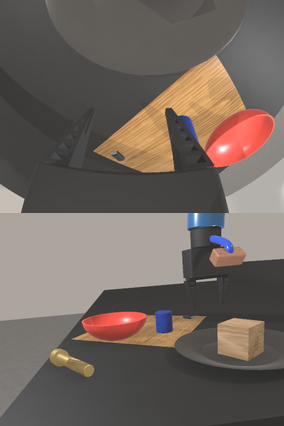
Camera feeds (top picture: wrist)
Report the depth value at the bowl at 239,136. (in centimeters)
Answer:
about 25.3 cm
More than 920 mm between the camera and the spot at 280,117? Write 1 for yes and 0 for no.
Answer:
1
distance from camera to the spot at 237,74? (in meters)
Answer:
about 0.167 m
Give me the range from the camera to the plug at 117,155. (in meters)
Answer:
about 0.279 m
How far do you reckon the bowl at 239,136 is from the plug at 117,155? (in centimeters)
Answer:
about 28.2 cm
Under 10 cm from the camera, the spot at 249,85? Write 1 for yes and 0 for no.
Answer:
0
